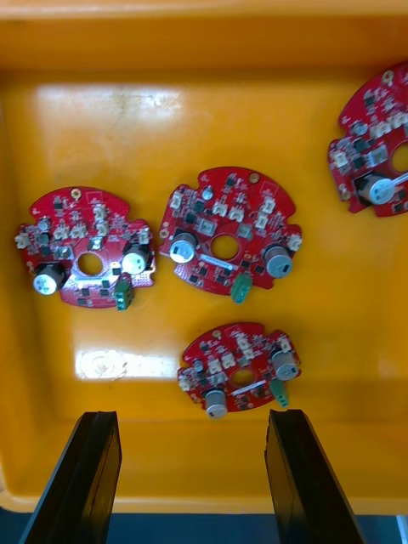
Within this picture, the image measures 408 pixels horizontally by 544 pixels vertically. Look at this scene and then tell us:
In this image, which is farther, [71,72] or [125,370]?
[125,370]

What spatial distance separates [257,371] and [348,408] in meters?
0.093

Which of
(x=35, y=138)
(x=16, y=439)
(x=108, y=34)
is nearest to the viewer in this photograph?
(x=108, y=34)

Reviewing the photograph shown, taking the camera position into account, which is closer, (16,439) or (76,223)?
(76,223)

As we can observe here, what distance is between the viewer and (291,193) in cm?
22.1

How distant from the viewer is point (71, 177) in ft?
0.715

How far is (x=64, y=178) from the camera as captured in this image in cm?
21.8

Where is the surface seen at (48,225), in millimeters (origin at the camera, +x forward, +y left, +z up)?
(214, 95, 25)

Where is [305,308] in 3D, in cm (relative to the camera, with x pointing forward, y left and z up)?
(24.8, -8.2, -3.4)

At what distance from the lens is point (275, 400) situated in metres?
0.273

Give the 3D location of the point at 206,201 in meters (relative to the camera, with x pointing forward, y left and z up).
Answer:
(0.212, -0.006, 0.039)

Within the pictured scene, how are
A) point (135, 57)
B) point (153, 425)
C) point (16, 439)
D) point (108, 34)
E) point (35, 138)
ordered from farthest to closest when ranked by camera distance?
1. point (153, 425)
2. point (16, 439)
3. point (35, 138)
4. point (135, 57)
5. point (108, 34)

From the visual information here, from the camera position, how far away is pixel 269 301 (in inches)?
9.69

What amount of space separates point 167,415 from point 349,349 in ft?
0.520

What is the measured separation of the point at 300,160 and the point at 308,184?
0.056 feet

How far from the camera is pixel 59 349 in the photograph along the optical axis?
26.2 centimetres

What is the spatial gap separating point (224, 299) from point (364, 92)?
0.157m

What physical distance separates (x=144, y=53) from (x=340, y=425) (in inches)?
12.14

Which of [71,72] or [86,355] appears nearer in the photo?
[71,72]

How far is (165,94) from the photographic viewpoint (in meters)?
0.203

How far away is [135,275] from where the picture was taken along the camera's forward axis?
0.769 ft

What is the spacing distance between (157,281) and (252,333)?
0.253 feet

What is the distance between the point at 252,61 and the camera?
188 millimetres
